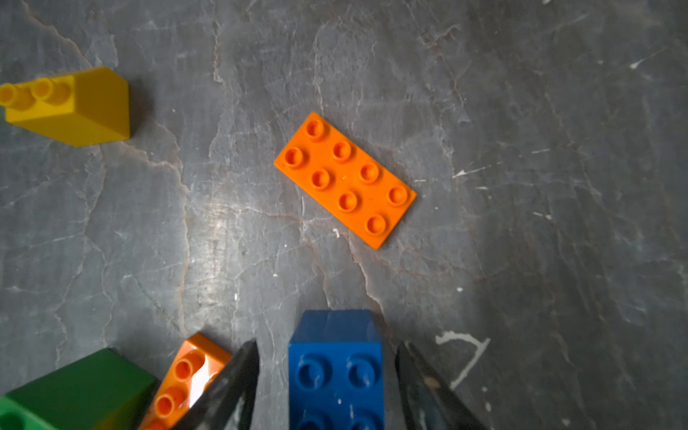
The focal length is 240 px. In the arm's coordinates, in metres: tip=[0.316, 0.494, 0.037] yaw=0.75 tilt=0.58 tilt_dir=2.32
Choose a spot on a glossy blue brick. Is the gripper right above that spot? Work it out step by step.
Glossy blue brick: at (335, 368)
Going straight down, the gripper lands at: (332, 353)
Gap right in the picture ≈ 0.001 m
Gap up in the picture ≈ 0.004 m
Picture right, in the arm's axes = (cos(yaw), sin(yaw)) = (cos(0.75), sin(0.75)) = (0.732, 0.682)
Picture up, in the arm's axes = (-sin(yaw), cos(yaw)) = (-0.682, 0.732)
Move = gap right × picture right + gap up × picture up = 0.001 × (0.732, 0.682) + 0.004 × (-0.682, 0.732) = (-0.002, 0.004) m
Goal = tip + move = (0.316, 0.494) + (-0.002, 0.004) = (0.314, 0.498) m
Distance to move = √((-0.002)² + 0.004²) = 0.004 m
Lined up (within 0.02 m)? 0.004 < 0.02, so yes
